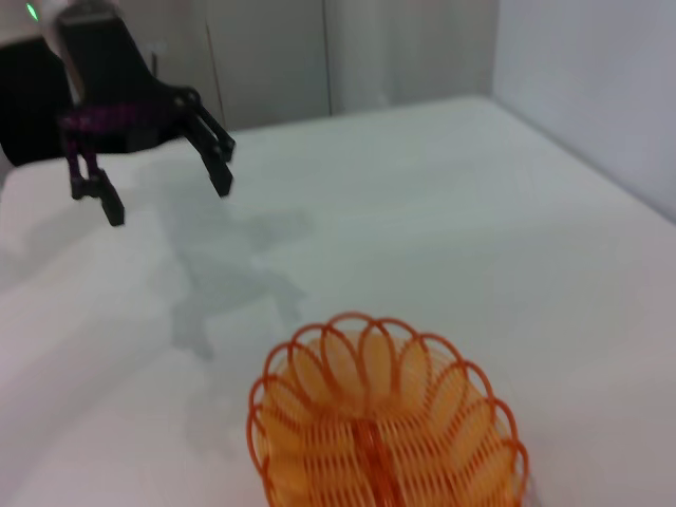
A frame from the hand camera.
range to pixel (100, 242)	23.7 in
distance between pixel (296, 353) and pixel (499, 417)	5.0 in
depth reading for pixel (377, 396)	15.8 in
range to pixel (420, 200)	26.0 in
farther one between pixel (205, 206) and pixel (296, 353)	Pixel (205, 206)
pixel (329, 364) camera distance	16.0 in
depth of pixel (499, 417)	14.7 in
